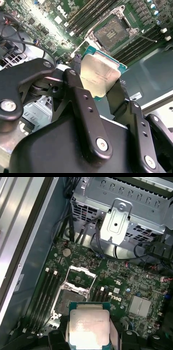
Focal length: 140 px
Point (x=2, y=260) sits 360 millimeters from the camera.
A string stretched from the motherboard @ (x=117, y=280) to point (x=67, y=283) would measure 123 millimeters.
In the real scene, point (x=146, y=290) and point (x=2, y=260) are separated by 371 millimeters, point to point.
